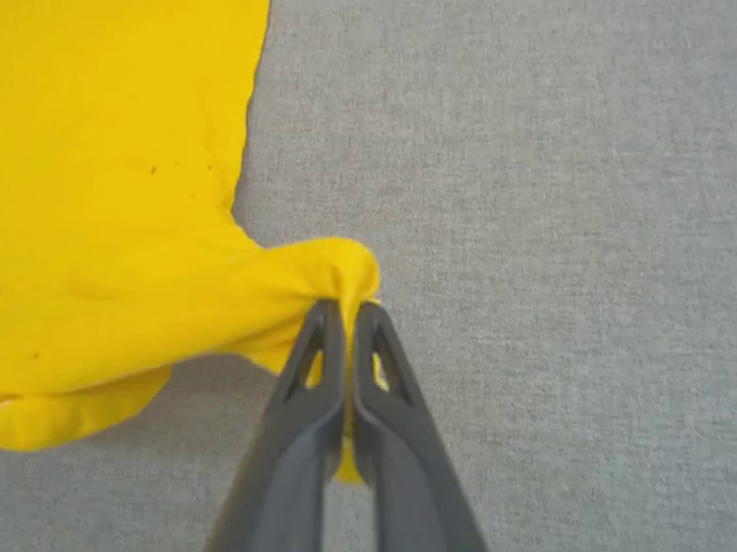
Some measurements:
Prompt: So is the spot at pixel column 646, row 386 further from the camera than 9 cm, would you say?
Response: Yes

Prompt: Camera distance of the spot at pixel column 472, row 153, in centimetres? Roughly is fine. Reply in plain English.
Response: The spot at pixel column 472, row 153 is at a depth of 24 cm.

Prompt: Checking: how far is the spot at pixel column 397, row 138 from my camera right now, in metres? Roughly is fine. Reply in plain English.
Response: From the viewpoint of this photo, the spot at pixel column 397, row 138 is 0.25 m away.

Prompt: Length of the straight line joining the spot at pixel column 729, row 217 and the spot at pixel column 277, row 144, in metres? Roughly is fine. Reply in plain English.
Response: From the spot at pixel column 729, row 217 to the spot at pixel column 277, row 144 it is 0.18 m.

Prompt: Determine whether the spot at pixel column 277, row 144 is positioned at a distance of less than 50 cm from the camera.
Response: Yes

